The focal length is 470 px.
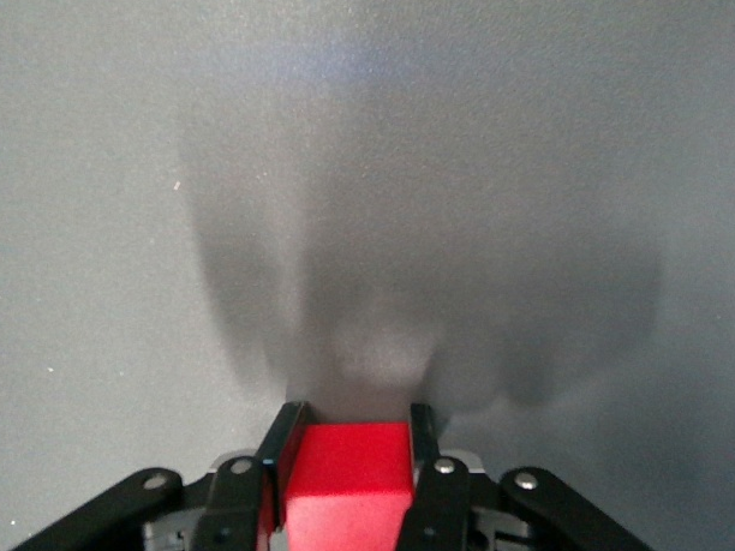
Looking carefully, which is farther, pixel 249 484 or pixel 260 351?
pixel 260 351

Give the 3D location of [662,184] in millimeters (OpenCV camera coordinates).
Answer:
(84, -26, 129)

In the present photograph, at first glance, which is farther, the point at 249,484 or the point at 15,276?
the point at 15,276

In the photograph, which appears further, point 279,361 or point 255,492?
point 279,361

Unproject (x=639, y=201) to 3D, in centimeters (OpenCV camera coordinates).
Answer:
(7.8, -2.1, 13.1)

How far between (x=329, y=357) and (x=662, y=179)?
0.11 meters

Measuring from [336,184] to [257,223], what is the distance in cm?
2.7

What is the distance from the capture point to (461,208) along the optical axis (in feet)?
0.44

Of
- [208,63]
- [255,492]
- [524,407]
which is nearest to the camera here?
[255,492]

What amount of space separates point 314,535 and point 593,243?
0.376ft

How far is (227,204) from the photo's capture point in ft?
0.46

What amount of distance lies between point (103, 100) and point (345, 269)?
0.280 ft

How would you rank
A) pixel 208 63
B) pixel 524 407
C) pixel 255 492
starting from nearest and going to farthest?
pixel 255 492 → pixel 208 63 → pixel 524 407

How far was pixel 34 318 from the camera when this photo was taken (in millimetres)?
155

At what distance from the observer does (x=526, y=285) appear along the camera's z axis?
0.14m

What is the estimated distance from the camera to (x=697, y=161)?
127 mm

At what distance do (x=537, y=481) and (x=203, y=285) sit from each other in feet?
0.36

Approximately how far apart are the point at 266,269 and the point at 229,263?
0.01 m

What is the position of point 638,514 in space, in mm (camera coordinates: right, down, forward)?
(94, 83, 159)

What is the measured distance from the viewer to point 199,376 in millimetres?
157

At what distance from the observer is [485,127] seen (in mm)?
129

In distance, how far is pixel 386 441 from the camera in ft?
0.48

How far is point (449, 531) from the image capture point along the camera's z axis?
86 millimetres
